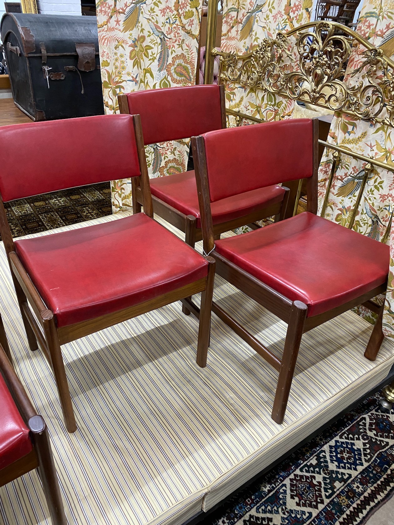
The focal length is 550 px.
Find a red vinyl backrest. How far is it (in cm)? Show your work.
Position in the image: (257, 156)
Edges: (208, 170), (312, 141)
Apparent size = sqrt((312 - 208)^2 + (170 - 141)^2) = 108 px
Physical size: about 33.2 cm
Distance from the camera = focal length * physical size / apparent size = 550 * 33.2 / 108 = 169.1 cm
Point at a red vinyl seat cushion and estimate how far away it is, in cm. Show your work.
Position in the image: (108, 267)
Edges: (29, 274), (203, 257)
Apparent size = sqrt((203 - 29)^2 + (274 - 257)^2) = 175 px
Physical size: about 47.8 cm
Distance from the camera = focal length * physical size / apparent size = 550 * 47.8 / 175 = 150.2 cm
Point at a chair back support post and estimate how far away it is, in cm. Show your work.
Position in the image: (203, 192)
Edges: (196, 136), (208, 254)
Apparent size = sqrt((208 - 196)^2 + (254 - 136)^2) = 119 px
Physical size: about 34.0 cm
Distance from the camera = focal length * physical size / apparent size = 550 * 34.0 / 119 = 157.1 cm
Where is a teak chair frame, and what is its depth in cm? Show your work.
Position in the image: (269, 293)
Edges: (201, 137), (284, 417)
Apparent size = sqrt((284 - 201)^2 + (417 - 137)^2) = 292 px
Physical size: about 82.9 cm
Distance from the camera = focal length * physical size / apparent size = 550 * 82.9 / 292 = 156.1 cm
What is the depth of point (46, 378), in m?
1.692
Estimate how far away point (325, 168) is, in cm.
199.5
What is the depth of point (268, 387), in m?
1.711
